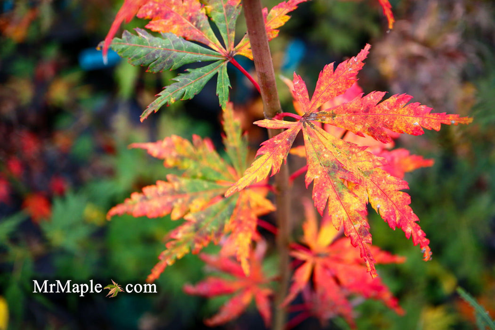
Query: How far apart are the red blurred leaf seen at (236, 287) and point (233, 203) in real space, point to point?
1) 2.7 inches
2) 1.5 inches
Result: 1)
Query: please estimate depth for point (407, 221)
1) 2.9 inches
2) 2.0 inches
3) 4.2 inches
Result: 3)
Query: Estimate depth: the red blurred leaf seen at (236, 287).
1) 12.6 inches
2) 7.6 inches
Result: 2)
Query: So how far away from us is point (233, 203) in this picture?
1) 3.7 inches
2) 5.7 inches
Result: 2)
Query: Depth estimate for point (395, 210), please.
1) 2.1 inches
2) 4.3 inches
Result: 2)
Query: Give me the range from the camera to point (191, 15).
1) 4.7 inches
2) 1.1 inches
3) 2.2 inches
Result: 1)
